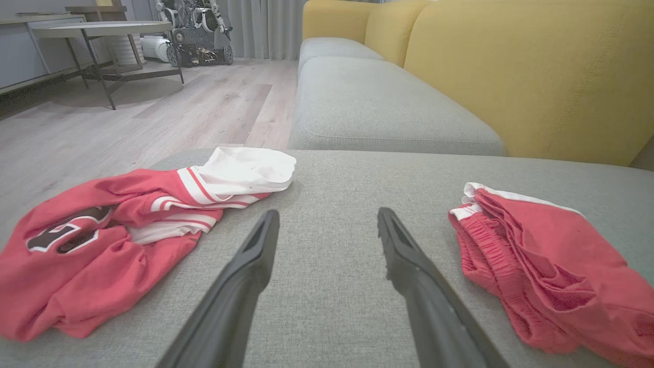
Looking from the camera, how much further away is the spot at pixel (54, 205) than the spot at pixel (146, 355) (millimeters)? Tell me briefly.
By about 33 mm.
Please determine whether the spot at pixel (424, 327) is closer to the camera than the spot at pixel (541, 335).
yes
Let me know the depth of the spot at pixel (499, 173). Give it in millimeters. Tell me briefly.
That's 392 mm.
